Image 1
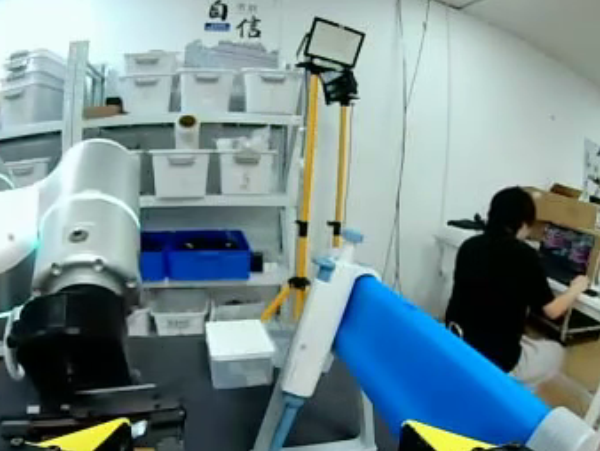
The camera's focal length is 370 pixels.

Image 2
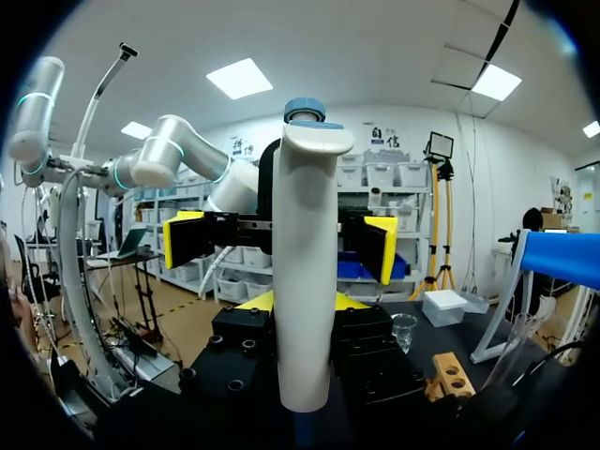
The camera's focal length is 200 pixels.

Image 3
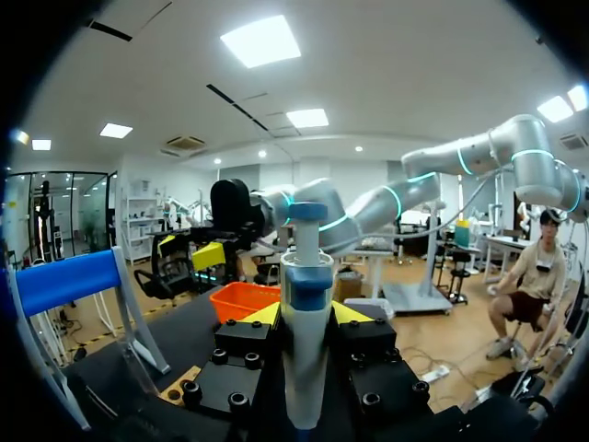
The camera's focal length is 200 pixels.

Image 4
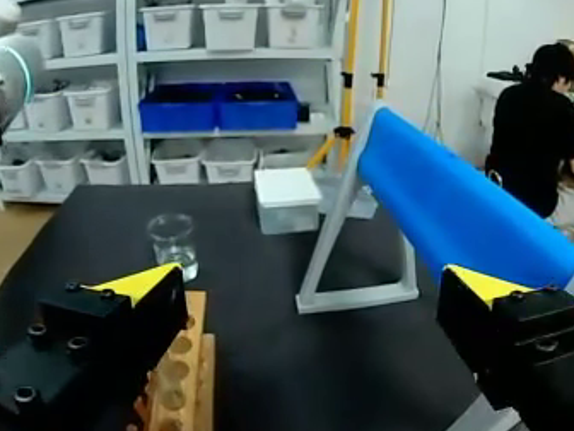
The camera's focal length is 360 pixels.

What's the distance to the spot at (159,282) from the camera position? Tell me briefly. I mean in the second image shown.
Estimated at 249.6 cm.

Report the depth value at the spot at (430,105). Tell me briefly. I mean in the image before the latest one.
Depth: 189.9 cm.

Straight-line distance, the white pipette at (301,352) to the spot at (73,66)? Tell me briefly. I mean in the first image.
Around 189.7 cm, point to point.

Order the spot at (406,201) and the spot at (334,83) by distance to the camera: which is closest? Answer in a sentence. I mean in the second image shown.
The spot at (406,201) sits closer.

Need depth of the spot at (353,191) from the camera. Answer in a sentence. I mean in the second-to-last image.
I'd say 506.8 cm.

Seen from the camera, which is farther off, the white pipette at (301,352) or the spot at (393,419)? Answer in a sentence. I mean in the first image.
It would be the white pipette at (301,352).

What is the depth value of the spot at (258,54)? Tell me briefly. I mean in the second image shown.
140.7 cm from the camera.

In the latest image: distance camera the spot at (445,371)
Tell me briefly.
Roughly 36.0 cm.

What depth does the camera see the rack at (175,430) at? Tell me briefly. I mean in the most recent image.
Roughly 23.5 cm from the viewpoint.

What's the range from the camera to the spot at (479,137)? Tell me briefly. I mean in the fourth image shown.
Around 263.4 cm.

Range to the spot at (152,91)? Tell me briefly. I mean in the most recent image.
Depth: 207.0 cm.

